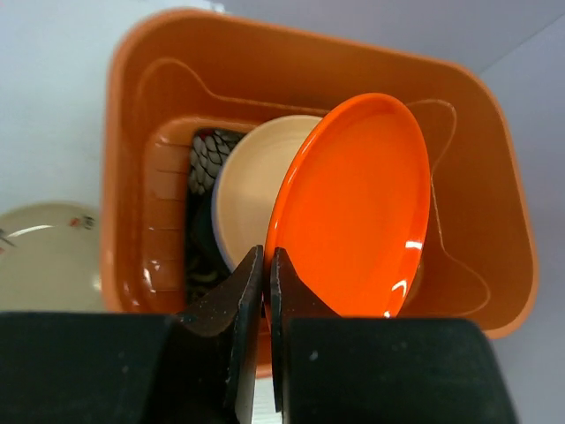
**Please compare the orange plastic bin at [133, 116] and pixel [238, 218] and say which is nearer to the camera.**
The orange plastic bin at [133, 116] is closer to the camera.

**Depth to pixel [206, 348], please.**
Depth: 5.1 cm.

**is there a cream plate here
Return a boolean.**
true

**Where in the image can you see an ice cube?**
No ice cube in view, so I can't say.

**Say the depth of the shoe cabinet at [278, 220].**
This photo doesn't show any shoe cabinet.

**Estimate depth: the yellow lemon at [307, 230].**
There isn't a yellow lemon in this view.

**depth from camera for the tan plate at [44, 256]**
Roughly 33.6 cm.

